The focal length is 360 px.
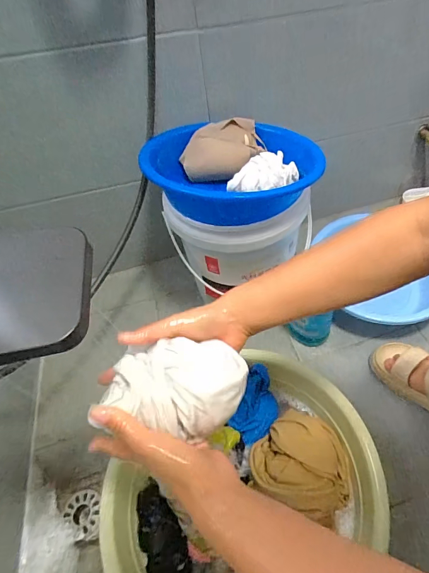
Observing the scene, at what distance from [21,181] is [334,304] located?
2.337 feet

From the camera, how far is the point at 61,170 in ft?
2.576

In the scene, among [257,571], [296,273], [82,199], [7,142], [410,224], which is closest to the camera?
[257,571]

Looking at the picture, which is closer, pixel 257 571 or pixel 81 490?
pixel 257 571

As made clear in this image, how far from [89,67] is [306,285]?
0.578 meters

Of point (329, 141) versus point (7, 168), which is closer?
point (7, 168)

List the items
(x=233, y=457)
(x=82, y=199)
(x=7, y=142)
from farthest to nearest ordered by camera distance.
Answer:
(x=82, y=199)
(x=7, y=142)
(x=233, y=457)

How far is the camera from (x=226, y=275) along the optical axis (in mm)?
738

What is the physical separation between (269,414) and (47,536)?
428mm

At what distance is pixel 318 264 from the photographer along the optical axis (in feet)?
1.173

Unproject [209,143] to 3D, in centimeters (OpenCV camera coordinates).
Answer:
(-1.0, -29.9, 71.6)

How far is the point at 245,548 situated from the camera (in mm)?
264

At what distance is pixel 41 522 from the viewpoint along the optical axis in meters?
0.705

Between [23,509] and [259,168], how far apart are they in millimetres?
755

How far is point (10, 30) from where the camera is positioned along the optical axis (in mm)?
558

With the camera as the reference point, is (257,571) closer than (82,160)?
Yes

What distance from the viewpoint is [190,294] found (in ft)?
3.234

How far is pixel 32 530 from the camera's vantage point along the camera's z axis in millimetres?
701

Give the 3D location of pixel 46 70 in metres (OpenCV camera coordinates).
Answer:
(-0.294, -0.383, 0.621)

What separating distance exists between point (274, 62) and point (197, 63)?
18.3 cm

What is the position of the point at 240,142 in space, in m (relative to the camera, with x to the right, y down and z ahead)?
(0.055, -0.303, 0.717)

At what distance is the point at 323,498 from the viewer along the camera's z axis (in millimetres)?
532

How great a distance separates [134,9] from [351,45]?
1.564 ft
